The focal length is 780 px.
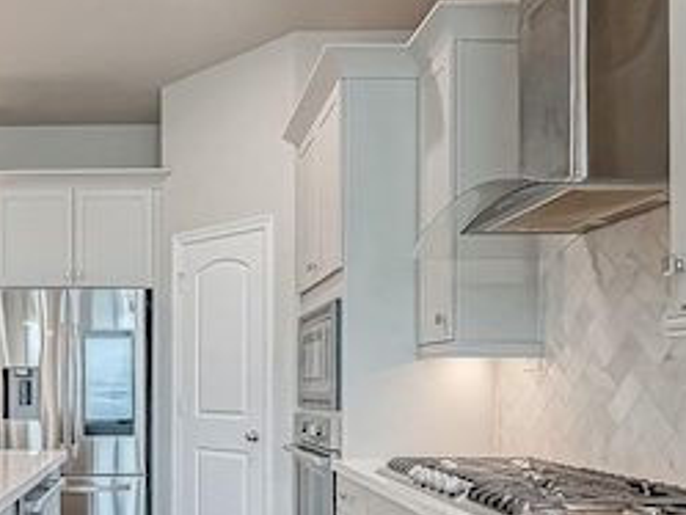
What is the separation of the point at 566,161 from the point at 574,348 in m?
0.82

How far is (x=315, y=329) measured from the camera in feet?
11.3

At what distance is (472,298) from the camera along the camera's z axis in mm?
2901

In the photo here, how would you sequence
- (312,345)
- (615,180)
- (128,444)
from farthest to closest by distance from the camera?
1. (128,444)
2. (312,345)
3. (615,180)

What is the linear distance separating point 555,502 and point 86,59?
355 centimetres

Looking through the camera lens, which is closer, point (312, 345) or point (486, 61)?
point (486, 61)

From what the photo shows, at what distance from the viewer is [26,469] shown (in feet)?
7.88

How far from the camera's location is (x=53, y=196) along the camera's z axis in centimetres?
455

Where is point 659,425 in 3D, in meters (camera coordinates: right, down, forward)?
(0.78, 0.45, 2.23)

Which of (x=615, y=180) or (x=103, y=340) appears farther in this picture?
(x=103, y=340)

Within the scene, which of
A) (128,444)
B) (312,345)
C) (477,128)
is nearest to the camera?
(477,128)

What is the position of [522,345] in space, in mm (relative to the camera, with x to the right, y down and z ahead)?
(573, 319, 2868)

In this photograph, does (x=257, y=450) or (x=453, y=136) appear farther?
(x=257, y=450)

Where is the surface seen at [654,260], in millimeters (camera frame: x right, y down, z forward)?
(764, 31, 2304)

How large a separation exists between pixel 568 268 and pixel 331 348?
0.88 metres

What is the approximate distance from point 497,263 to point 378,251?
1.48ft

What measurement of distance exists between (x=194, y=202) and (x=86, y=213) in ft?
2.19

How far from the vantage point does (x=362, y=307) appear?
10.2 feet

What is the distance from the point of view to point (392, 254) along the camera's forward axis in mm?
3160

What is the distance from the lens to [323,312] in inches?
131

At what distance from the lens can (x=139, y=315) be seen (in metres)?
4.35

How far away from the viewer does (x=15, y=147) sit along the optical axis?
17.1 ft

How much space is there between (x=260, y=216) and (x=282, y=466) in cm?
132
